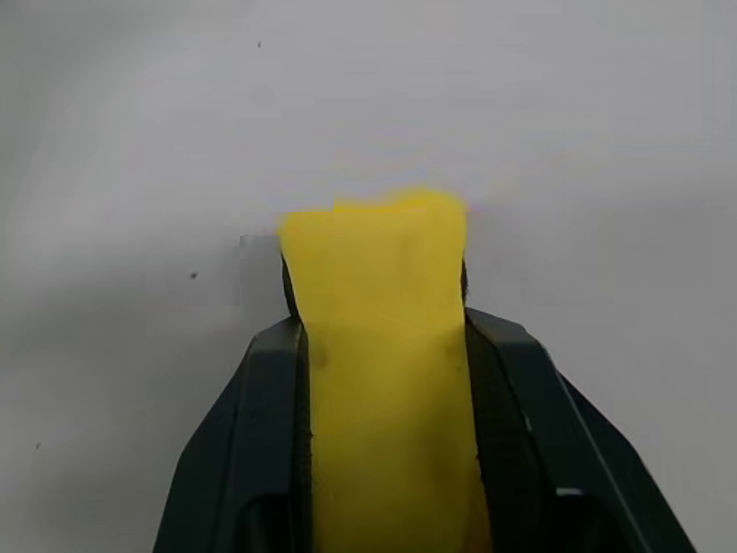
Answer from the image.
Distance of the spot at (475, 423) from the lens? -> 8.6 cm
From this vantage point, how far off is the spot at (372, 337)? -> 9.2 cm
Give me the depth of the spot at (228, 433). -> 6.7 cm
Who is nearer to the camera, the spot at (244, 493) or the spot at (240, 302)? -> the spot at (244, 493)
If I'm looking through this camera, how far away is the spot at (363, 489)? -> 8.3 cm
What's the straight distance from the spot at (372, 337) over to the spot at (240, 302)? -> 4.5 cm
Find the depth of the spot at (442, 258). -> 10.1 cm
